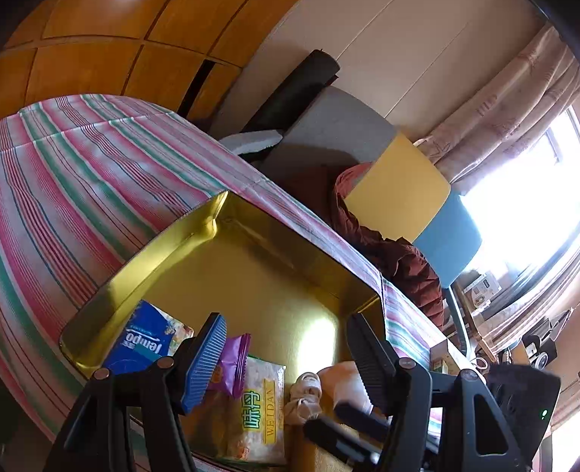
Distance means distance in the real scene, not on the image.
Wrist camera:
**What's the distance between the spot at (312,158) and the spot at (118,282)?**
92.3 cm.

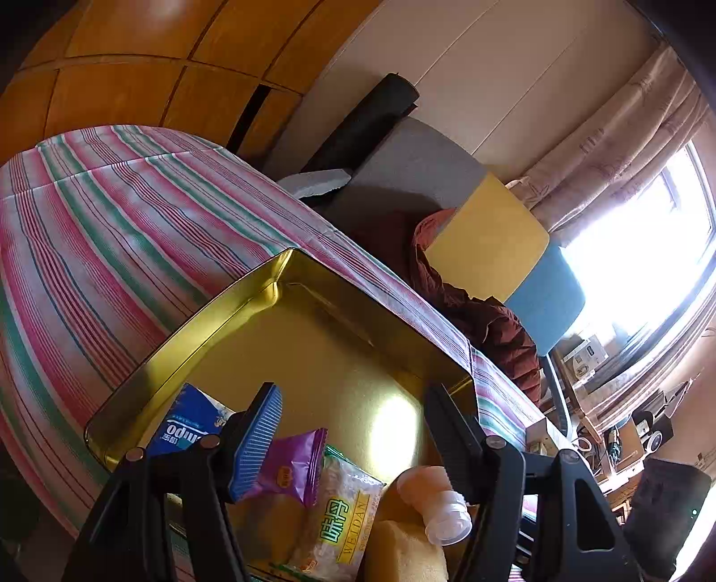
**What's the distance between the spot at (416,87) and the spot at (225,340)?**
126.9 cm.

